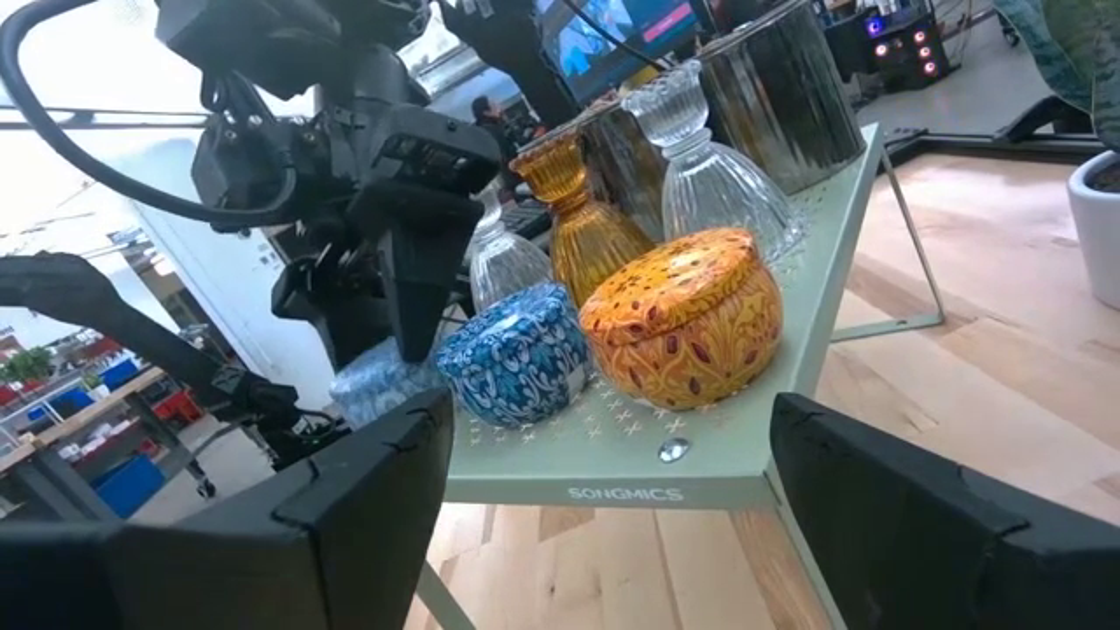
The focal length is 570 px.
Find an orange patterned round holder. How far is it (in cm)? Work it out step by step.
Position in the image: (683, 315)
Edge pixels: (600, 368), (773, 281)
Apparent size = sqrt((773 - 600)^2 + (368 - 281)^2) = 194 px
True size: about 6.7 cm
Depth = focal length * true size / apparent size = 570 * 6.7 / 194 = 19.7 cm
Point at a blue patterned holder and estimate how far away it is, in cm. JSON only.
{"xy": [515, 357], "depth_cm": 22.4}
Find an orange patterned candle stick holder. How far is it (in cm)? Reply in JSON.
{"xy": [601, 238], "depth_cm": 29.5}
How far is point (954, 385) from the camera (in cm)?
34.6
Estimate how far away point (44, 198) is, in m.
3.241
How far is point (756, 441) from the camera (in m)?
0.169
